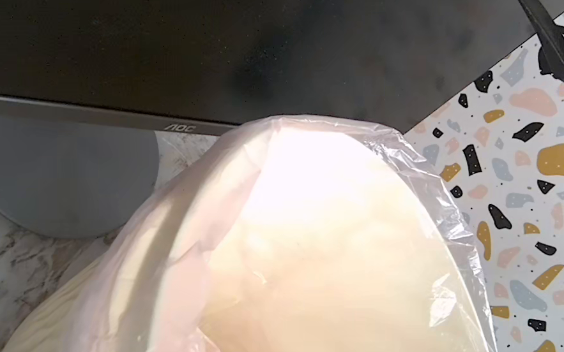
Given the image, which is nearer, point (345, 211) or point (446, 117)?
point (345, 211)

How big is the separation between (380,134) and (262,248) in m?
0.16

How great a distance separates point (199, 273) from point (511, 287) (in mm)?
768

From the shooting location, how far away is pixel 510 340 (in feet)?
2.56

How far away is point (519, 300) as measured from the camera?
76.3 centimetres

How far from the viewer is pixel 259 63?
11.06 inches

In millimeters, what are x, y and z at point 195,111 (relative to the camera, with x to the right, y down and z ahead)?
(-61, -43, 300)

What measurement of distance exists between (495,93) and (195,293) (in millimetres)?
748

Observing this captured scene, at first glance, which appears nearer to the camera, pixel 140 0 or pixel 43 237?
pixel 140 0

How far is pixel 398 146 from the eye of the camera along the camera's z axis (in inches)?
10.69

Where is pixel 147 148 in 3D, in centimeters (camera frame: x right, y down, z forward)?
(-15.8, -3.1, 50.1)

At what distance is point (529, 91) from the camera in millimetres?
718

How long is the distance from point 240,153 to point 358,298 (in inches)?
7.93

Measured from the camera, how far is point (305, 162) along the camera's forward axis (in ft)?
0.84

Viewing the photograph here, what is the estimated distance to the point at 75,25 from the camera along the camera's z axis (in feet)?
0.66

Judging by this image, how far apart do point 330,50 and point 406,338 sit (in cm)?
20.3

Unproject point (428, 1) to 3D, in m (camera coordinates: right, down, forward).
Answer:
(0.103, -0.115, 0.295)

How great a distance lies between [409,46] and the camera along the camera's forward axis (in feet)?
1.11

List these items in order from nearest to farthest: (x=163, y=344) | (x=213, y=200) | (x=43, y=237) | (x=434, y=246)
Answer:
(x=163, y=344) < (x=213, y=200) < (x=434, y=246) < (x=43, y=237)

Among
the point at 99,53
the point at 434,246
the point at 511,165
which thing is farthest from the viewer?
the point at 511,165

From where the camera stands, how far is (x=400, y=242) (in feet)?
1.02

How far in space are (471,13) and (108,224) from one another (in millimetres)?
383

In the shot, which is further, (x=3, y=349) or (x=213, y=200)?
(x=3, y=349)
